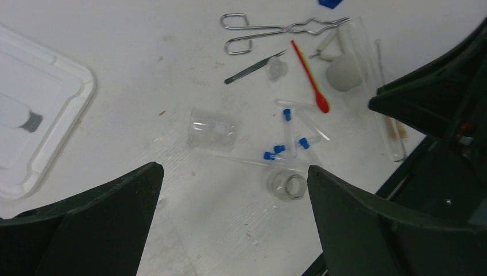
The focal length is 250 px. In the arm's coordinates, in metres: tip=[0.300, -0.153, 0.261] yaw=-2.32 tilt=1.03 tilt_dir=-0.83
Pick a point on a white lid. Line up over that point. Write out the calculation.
White lid: pixel (46, 83)
Going straight down, the gripper lands at: (218, 173)
Error right in the picture ≈ -0.266 m
Error up in the picture ≈ 0.133 m
Picture right, in the arm's axes = (cos(yaw), sin(yaw)) = (cos(-2.32), sin(-2.32)) = (-0.681, -0.732)
Picture up, in the arm's axes = (-sin(yaw), cos(yaw)) = (0.732, -0.681)
Move = error right × picture right + error up × picture up = -0.266 × (-0.681, -0.732) + 0.133 × (0.732, -0.681) = (0.279, 0.104) m
Target = tip + move = (0.300, -0.153) + (0.279, 0.104) = (0.579, -0.049) m
Length of the move = √(0.279² + 0.104²) = 0.298 m
Lined up already (within 0.02 m)? 0.298 ≥ 0.02, so no
